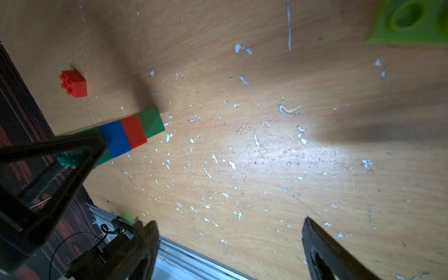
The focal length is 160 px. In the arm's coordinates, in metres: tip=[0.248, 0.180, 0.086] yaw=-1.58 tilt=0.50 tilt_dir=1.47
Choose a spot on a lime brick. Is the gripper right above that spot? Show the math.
Lime brick: at (410, 21)
Spot straight below the gripper: (265, 162)
Gap right in the image ≈ 0.058 m
Gap up in the image ≈ 0.100 m
Image right, in the arm's axes = (cos(yaw), sin(yaw)) = (cos(-1.58), sin(-1.58)) = (-0.009, -1.000)
Image up, in the arm's axes = (-sin(yaw), cos(yaw)) = (1.000, -0.009)
Move = gap right · image right + gap up · image up = 0.058 · (-0.009, -1.000) + 0.100 · (1.000, -0.009) = (0.099, -0.059) m
New position = tip + move = (0.248, 0.180) + (0.099, -0.059) = (0.347, 0.121) m
Length of the move = √(0.099² + (-0.059)²) = 0.115 m
Lined up (within 0.02 m)? 0.115 ≥ 0.02, so no
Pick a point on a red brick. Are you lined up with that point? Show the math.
Red brick: at (73, 83)
Spot straight below the gripper: (265, 162)
Gap right in the image ≈ -0.333 m
Gap up in the image ≈ 0.055 m
Image right, in the arm's axes = (cos(yaw), sin(yaw)) = (cos(-1.58), sin(-1.58)) = (-0.009, -1.000)
Image up, in the arm's axes = (-sin(yaw), cos(yaw)) = (1.000, -0.009)
Move = gap right · image right + gap up · image up = -0.333 · (-0.009, -1.000) + 0.055 · (1.000, -0.009) = (0.058, 0.333) m
New position = tip + move = (0.248, 0.180) + (0.058, 0.333) = (0.306, 0.513) m
Length of the move = √(0.058² + 0.333²) = 0.338 m
Lined up (within 0.02 m)? 0.338 ≥ 0.02, so no
